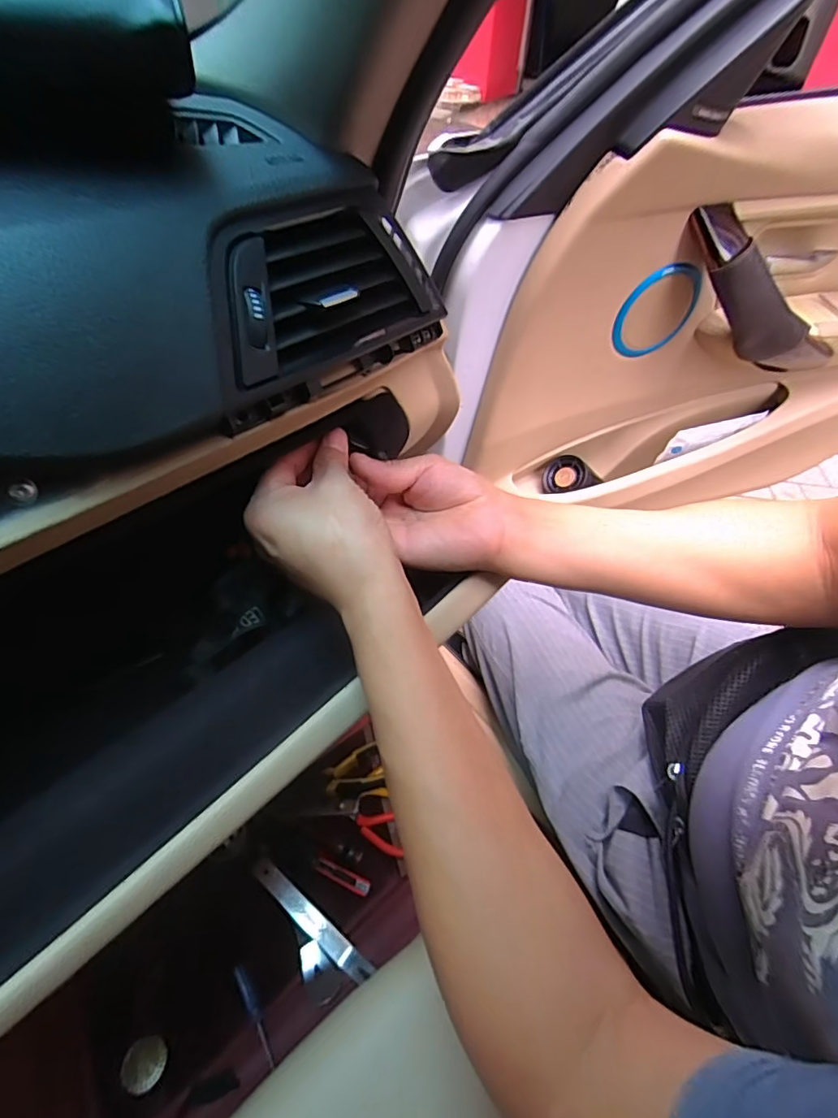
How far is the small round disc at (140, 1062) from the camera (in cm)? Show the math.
Opposite edges: (158, 1034), (130, 1096)
Real span across the view ≈ 6.2 cm
Span in the image = √((158 - 130)² + (1096 - 1034)²) = 68 px
Focal length ≈ 530 px
Distance = focal length · real span / span in the image = 530 · 6.2 / 68 = 48.3 cm
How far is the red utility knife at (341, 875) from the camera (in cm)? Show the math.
Opposite edges: (313, 862), (370, 892)
Real span across the view ≈ 7.3 cm
Span in the image = √((370 - 313)² + (892 - 862)²) = 64 px
Distance = focal length · real span / span in the image = 530 · 7.3 / 64 = 60.5 cm
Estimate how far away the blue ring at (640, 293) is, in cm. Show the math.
Opposite edges: (691, 263), (621, 357)
Real span across the view ≈ 14.0 cm
Span in the image = √((691 - 621)² + (357 - 263)²) = 117 px
Distance = focal length · real span / span in the image = 530 · 14.0 / 117 = 63.4 cm
